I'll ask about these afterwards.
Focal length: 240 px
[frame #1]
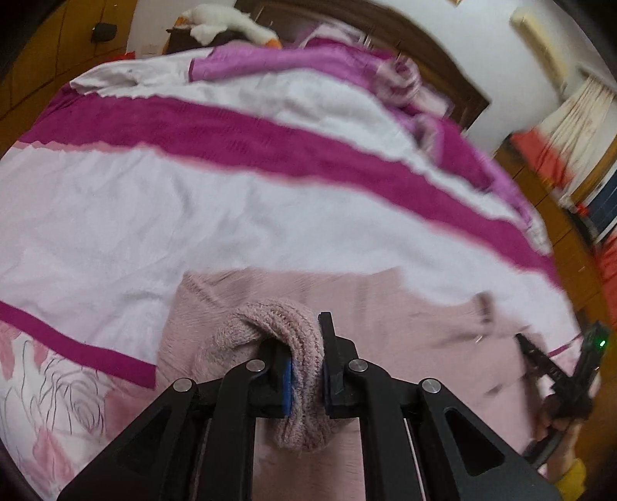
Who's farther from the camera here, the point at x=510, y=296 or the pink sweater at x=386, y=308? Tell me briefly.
The point at x=510, y=296 sits farther back.
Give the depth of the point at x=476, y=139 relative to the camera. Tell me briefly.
The depth is 157.8 centimeters.
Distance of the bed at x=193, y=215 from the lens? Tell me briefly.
Close to 16.5 centimeters.
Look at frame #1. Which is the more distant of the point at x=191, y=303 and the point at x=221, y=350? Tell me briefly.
the point at x=191, y=303
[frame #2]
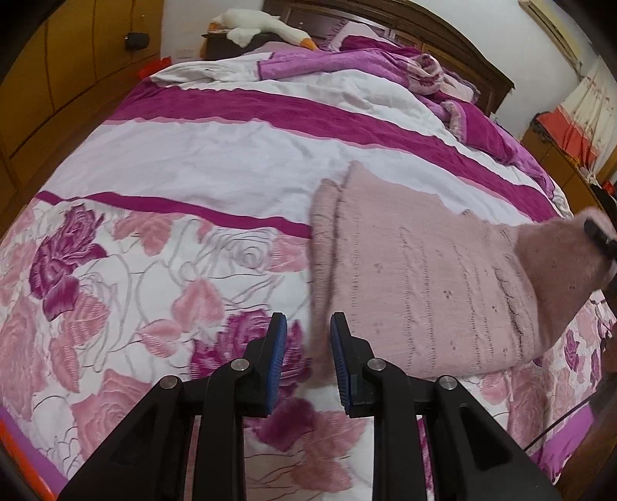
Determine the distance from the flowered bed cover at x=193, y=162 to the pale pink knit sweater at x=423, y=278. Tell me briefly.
Around 26.7 centimeters.
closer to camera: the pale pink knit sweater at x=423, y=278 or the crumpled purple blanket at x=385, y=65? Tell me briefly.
the pale pink knit sweater
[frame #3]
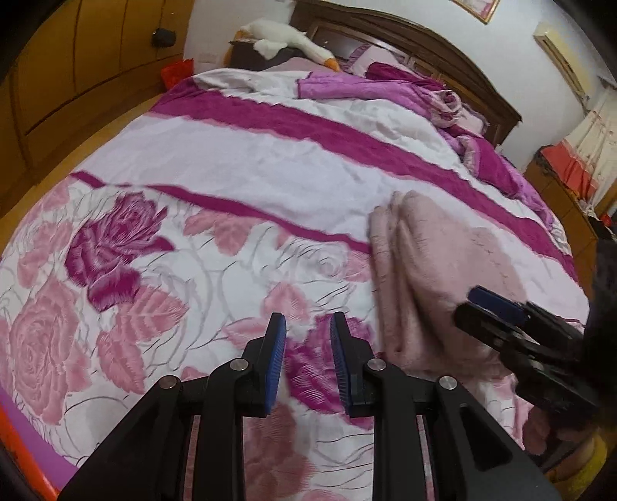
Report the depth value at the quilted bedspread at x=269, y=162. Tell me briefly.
I'd estimate 28.8 centimeters.
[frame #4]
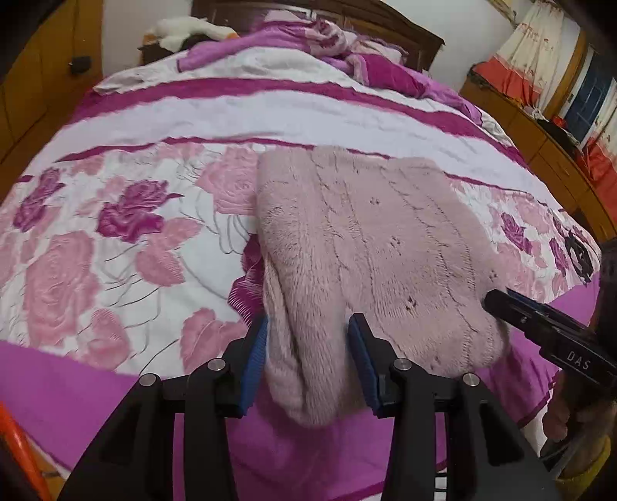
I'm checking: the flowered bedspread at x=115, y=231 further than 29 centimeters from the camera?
No.
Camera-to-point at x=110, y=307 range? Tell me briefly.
The depth is 13.0 centimeters.
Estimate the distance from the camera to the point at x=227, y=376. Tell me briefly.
7.1 centimeters, roughly.
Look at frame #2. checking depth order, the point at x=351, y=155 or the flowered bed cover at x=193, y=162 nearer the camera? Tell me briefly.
Going with the flowered bed cover at x=193, y=162.
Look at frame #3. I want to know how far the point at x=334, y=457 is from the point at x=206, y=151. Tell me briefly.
It comes to 35.2 centimeters.
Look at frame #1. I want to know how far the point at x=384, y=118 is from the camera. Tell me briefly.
I'd estimate 42.9 centimeters.
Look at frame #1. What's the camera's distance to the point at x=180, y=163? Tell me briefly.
19.5 centimeters from the camera.
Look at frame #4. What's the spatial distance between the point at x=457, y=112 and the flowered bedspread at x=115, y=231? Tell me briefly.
approx 99.1 centimeters
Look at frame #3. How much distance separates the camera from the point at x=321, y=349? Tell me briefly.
Roughly 16.8 centimeters from the viewpoint.
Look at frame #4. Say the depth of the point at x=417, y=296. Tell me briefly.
Looks like 14.2 centimeters.
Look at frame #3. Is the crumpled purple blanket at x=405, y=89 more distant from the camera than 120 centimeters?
No.
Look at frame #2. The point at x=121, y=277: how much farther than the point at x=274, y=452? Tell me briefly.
4.0 centimeters, approximately.
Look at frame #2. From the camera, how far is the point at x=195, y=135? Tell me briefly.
The camera is 26.9 centimeters from the point at x=195, y=135.
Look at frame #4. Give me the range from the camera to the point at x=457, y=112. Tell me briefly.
Approximately 61.6 centimeters.
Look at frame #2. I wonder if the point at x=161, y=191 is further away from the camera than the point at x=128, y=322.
Yes.
